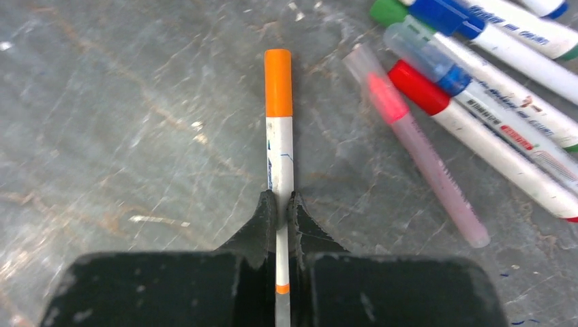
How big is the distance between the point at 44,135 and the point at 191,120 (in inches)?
3.23

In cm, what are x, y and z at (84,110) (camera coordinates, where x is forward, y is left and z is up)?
(15.5, 10.8, 2.9)

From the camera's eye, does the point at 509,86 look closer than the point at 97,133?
Yes

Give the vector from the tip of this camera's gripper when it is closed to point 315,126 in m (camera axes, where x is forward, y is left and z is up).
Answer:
(0.002, -0.016, 0.036)

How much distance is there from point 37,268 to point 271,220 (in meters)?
0.165

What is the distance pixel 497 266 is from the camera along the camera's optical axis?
0.529 feet

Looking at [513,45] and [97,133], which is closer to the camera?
[513,45]

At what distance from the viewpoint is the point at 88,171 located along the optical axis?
0.161m

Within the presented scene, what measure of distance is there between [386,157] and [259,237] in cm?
9.2

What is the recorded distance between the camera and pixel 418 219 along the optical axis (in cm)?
15.8

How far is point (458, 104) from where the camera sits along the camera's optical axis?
13.8 cm

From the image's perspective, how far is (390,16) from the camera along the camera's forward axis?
5.12 inches

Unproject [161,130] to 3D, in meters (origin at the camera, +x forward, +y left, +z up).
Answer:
(0.155, 0.067, 0.018)

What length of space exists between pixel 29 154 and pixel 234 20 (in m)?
0.134

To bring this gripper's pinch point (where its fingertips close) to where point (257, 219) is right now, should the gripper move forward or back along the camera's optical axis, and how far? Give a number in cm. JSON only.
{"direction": "back", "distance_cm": 4.5}

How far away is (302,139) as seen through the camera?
6.01 inches

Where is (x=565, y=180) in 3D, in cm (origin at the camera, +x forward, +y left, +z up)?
(14.1, -13.4, -0.8)

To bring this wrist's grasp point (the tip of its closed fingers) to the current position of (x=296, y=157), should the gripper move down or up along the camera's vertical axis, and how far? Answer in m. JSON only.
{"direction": "up", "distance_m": 0.021}

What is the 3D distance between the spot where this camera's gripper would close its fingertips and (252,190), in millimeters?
20

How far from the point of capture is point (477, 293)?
32mm

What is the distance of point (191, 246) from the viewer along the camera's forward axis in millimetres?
166

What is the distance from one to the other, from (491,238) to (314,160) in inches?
4.16

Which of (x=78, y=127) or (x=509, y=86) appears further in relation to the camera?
(x=78, y=127)

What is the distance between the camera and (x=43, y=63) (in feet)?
0.497
